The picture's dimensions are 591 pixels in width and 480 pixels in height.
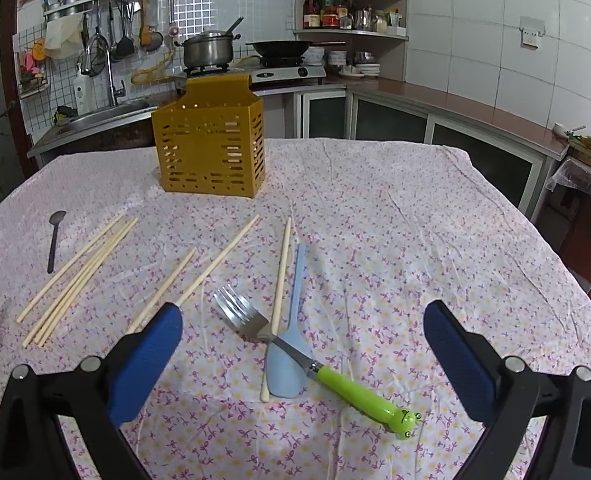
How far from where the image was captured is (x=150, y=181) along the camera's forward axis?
44.3 centimetres

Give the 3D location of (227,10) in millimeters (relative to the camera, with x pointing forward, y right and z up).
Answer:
(1278, -409, 1328)

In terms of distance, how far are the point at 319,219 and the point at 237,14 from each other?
166.6 centimetres

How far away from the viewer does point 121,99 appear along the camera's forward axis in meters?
1.18

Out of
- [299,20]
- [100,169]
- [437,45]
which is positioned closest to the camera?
[100,169]

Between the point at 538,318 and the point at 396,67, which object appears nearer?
the point at 538,318

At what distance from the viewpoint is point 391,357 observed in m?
0.21

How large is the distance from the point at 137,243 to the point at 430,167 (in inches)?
19.69

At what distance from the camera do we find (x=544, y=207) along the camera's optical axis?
82.5 centimetres

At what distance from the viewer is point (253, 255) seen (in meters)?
0.31

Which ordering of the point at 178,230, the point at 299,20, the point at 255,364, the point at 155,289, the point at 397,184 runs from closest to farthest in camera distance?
the point at 255,364, the point at 155,289, the point at 178,230, the point at 397,184, the point at 299,20

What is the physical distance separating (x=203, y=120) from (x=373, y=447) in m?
0.40

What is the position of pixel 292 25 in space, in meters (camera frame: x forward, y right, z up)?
(1.549, -0.029, 1.411)

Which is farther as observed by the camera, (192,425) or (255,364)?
(255,364)

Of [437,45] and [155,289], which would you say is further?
[437,45]

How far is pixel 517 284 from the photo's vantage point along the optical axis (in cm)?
25.3

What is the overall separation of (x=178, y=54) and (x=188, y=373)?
167.2cm

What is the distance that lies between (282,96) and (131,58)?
851 millimetres

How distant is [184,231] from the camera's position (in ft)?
1.12

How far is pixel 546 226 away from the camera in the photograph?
92.3 centimetres

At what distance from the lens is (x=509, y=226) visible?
1.102 feet

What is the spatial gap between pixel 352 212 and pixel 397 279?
12.8 centimetres

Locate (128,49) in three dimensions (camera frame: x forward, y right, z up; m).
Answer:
(1.023, -0.826, 0.906)
